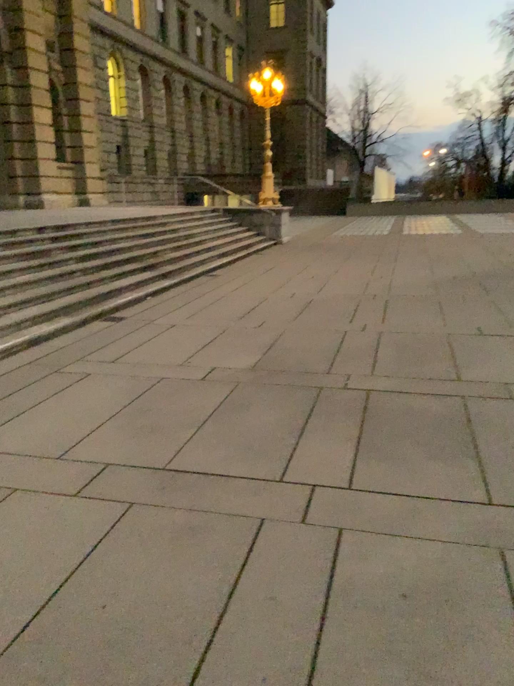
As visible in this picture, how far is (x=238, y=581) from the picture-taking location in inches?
97.6

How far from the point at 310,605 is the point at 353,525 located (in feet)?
2.09

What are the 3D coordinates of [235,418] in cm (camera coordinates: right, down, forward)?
(-15, 62, 430)

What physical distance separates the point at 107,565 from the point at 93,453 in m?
1.25

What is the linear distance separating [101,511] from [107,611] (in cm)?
78

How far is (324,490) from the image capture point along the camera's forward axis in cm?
323

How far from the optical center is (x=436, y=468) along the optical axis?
3.42m

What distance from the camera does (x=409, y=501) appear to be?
3068mm

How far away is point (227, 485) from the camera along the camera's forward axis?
331cm

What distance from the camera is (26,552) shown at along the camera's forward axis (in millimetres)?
2721

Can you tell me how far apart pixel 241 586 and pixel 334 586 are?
401mm

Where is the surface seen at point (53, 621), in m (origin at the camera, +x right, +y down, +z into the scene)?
(-0.81, 1.14, 2.27)

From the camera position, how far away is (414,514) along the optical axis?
2.94 metres

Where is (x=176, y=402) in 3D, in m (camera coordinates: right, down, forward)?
(-0.65, 0.54, 4.66)

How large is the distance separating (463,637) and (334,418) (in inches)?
86.0

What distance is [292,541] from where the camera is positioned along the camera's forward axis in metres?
2.76

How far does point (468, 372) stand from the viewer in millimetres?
4988
